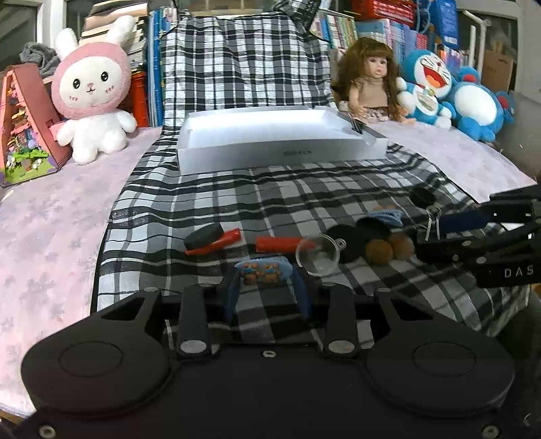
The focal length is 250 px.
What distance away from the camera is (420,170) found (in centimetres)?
32.2

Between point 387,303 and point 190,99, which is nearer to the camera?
point 387,303

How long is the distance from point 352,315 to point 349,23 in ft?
2.65

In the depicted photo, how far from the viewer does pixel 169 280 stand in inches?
6.65

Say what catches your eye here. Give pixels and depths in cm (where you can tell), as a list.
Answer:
- toy house (23, 125)
- clear funnel (318, 256)
- checked cloth (305, 189): 26.9 cm
- pink bunny plush (91, 90): 32.8 cm

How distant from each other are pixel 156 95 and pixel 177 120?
11.4 centimetres

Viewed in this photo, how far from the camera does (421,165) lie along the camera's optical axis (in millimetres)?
326

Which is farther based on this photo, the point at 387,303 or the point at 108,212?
the point at 108,212

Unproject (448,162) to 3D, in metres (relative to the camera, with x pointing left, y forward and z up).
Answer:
(-0.336, 0.377, 0.093)

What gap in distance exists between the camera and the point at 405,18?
1.801 feet

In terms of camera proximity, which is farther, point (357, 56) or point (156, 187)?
point (357, 56)

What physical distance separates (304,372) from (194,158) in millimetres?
284

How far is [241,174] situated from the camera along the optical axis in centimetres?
30.8

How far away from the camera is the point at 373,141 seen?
1.117 ft

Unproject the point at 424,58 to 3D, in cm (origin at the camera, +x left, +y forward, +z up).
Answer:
(-44.4, 51.4, 43.9)

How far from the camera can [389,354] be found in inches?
2.04

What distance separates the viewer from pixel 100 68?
1.044 feet

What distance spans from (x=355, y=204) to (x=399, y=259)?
0.08 m
